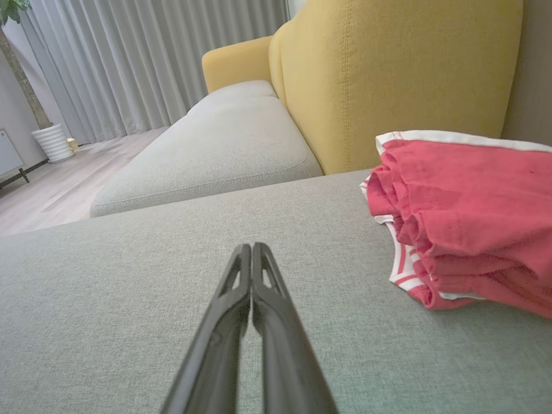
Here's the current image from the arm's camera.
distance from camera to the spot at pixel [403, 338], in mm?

It's 176 millimeters away.

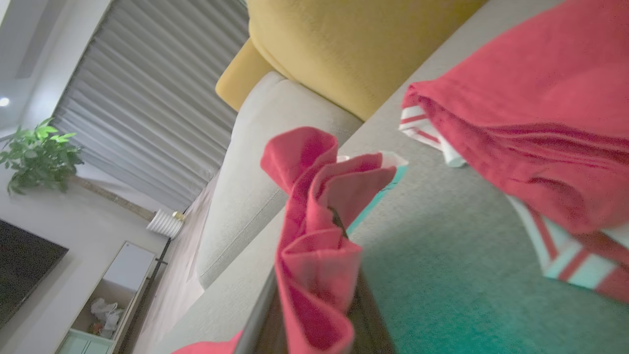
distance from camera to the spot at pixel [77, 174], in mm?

It's 2950 millimeters away.

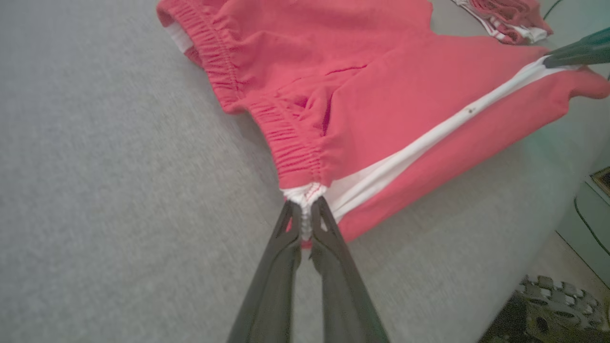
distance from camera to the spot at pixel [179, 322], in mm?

It's 109 millimeters away.

